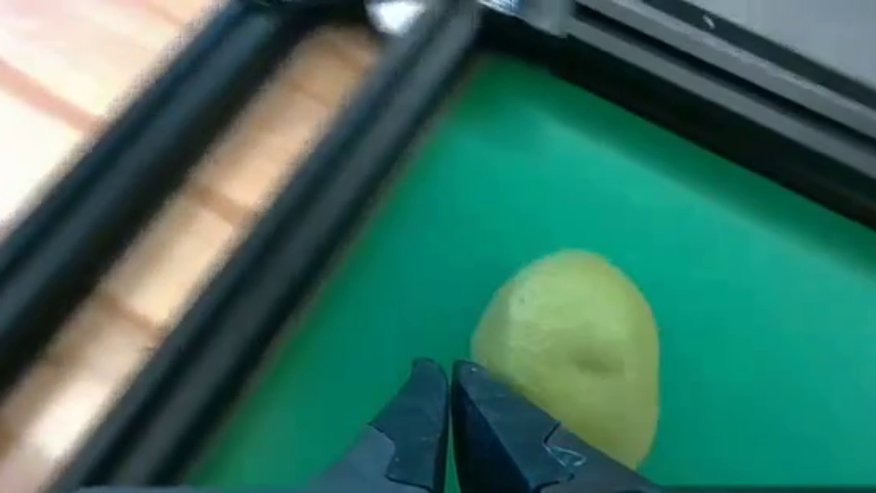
end effector lateral offset to the yellow-green fruit located at (565, 339) - Right 3 centimetres
the yellow-green fruit located at (565, 339) z distance from camera - 12 centimetres
